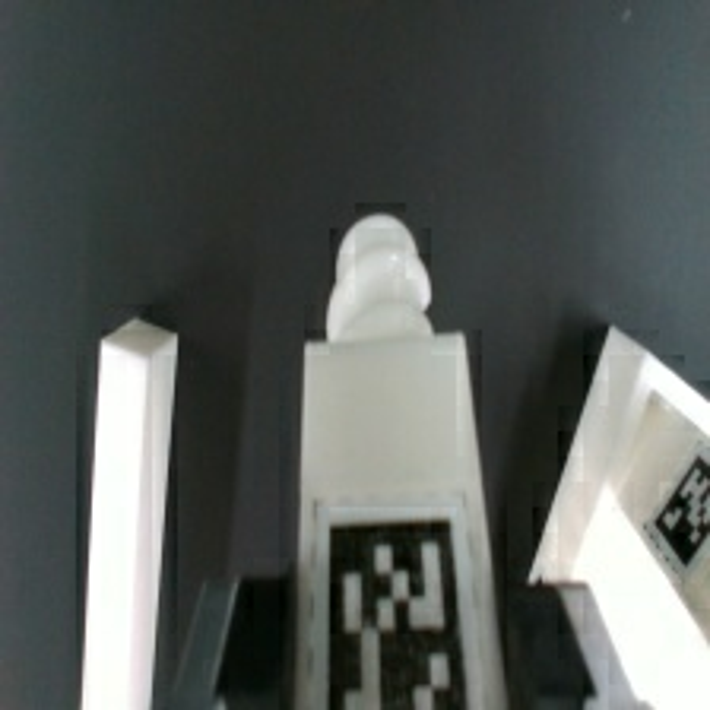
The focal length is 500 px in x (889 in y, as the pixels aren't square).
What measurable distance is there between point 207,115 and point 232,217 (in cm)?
2.7

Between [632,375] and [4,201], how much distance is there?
28.1cm

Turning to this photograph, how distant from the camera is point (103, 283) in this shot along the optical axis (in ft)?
0.775

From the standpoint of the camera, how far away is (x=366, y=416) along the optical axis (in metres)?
0.086

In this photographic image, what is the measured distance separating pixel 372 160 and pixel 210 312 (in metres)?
0.085

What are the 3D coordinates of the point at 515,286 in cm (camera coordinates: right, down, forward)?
(7.0, -1.6, 22.6)

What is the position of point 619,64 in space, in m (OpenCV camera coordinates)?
(0.110, -0.068, 0.213)

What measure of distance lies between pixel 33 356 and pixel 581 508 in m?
0.256

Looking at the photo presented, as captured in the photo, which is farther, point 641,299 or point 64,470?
point 64,470

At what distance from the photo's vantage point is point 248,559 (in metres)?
0.248

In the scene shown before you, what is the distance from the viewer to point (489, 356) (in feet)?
0.754

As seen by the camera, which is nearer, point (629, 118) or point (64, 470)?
point (629, 118)

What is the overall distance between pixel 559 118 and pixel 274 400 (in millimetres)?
146

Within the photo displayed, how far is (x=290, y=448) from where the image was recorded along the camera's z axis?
24.0cm

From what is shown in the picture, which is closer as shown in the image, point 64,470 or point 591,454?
point 591,454

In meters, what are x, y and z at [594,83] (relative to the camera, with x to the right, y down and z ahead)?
(0.100, -0.064, 0.215)

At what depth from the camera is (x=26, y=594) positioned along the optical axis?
257 mm

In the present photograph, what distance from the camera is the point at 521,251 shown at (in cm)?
22.4

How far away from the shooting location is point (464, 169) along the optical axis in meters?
0.221

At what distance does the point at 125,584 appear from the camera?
8.63 inches

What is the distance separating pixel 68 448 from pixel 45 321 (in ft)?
0.118
